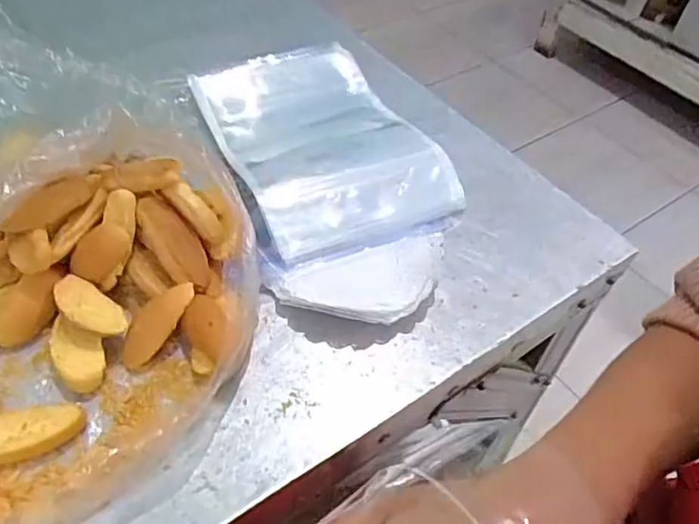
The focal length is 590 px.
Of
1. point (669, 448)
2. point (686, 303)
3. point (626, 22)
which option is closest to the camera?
point (669, 448)

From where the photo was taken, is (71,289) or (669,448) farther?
(71,289)

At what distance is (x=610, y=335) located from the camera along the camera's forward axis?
134.6 cm

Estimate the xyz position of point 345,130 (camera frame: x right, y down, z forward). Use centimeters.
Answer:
(-0.4, -14.2, 64.0)

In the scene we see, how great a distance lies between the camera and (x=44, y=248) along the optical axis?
1.582ft

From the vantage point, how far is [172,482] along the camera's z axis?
41.9 centimetres

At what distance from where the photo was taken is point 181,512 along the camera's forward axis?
1.332ft

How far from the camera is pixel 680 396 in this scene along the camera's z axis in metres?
0.333

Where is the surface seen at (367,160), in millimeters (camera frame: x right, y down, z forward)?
(18, -101, 590)

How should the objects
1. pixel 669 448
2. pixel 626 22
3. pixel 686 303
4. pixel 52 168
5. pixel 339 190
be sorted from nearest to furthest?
pixel 669 448 < pixel 686 303 < pixel 52 168 < pixel 339 190 < pixel 626 22

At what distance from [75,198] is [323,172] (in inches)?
8.90

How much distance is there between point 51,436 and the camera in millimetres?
424

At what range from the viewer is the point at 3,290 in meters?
0.506

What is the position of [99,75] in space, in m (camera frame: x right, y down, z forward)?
(-0.242, -0.181, 0.576)

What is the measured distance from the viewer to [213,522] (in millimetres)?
400

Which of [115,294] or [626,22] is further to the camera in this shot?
[626,22]

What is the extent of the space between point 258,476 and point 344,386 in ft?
0.316

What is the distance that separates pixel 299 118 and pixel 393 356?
0.982 feet

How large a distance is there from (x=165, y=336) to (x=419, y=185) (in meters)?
0.279

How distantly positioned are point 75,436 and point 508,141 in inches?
67.74

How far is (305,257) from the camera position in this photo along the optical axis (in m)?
0.541

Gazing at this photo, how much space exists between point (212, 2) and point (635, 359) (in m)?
1.038
